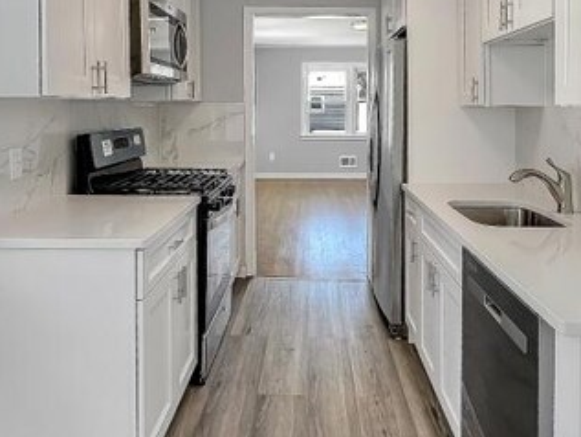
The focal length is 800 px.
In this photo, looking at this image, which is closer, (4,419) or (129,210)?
(4,419)

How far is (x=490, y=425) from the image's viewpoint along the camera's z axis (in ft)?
7.21

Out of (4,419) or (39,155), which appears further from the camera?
(39,155)

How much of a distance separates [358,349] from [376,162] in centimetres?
128

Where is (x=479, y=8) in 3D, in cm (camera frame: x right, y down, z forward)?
(89, -99, 383)

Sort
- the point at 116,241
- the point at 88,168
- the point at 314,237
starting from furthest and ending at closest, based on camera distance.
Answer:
the point at 314,237 > the point at 88,168 > the point at 116,241

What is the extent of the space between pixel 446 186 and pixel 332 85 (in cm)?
969

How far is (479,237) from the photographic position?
2580 mm

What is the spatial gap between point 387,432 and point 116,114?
8.18 ft

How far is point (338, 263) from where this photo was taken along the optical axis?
22.1ft

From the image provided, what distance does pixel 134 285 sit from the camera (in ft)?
7.95

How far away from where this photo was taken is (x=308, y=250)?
287 inches

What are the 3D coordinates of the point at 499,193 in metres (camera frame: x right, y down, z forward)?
(1.00, -0.12, 3.91)

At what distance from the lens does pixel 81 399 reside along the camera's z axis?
2.46 meters

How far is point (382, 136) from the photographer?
4.81 meters

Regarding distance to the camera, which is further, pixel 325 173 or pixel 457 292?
pixel 325 173

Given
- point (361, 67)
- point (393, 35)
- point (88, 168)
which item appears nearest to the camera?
point (88, 168)

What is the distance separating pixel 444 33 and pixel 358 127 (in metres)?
9.49

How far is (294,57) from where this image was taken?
13.5 metres

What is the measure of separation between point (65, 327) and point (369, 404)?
5.06 ft

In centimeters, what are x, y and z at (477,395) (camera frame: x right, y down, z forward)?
(53, 51, 234)

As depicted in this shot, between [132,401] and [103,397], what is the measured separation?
9 centimetres

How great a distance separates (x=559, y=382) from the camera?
167cm
